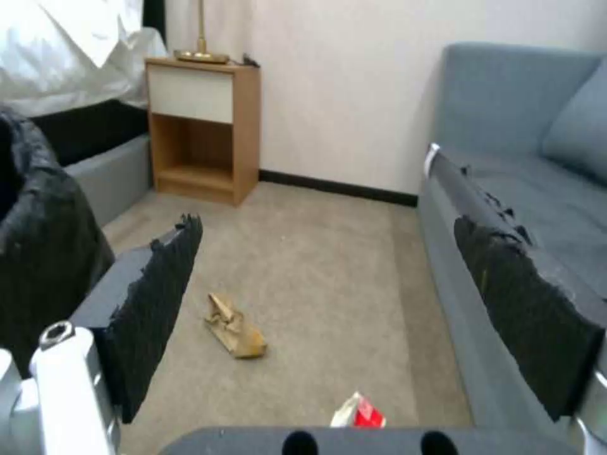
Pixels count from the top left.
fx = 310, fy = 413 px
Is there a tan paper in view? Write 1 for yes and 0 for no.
1
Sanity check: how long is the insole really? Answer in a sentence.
No insole in view, so I can't say.
